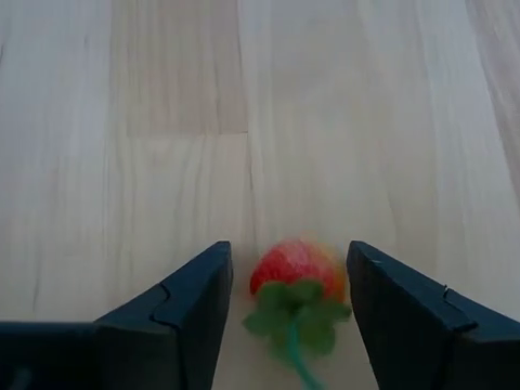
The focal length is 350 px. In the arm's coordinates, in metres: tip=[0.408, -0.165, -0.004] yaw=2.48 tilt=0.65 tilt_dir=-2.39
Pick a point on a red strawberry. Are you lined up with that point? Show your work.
Red strawberry: at (297, 270)
Spot straight below the gripper: (283, 259)
Gap right in the picture: about 0.002 m
Gap up in the picture: about -0.004 m
Picture right, in the arm's axes = (cos(yaw), sin(yaw)) = (cos(2.48), sin(2.48)) = (-0.789, 0.614)
Picture up, in the arm's axes = (-sin(yaw), cos(yaw)) = (-0.614, -0.789)
Move = gap right * picture right + gap up * picture up = 0.002 * (-0.789, 0.614) + (-0.004) * (-0.614, -0.789) = (0.001, 0.004) m
New position = tip + move = (0.408, -0.165) + (0.001, 0.004) = (0.409, -0.161) m
Distance to move = sqrt(0.001^2 + 0.004^2) = 0.004 m
Lined up (within 0.02 m)? 0.004 < 0.02, so yes
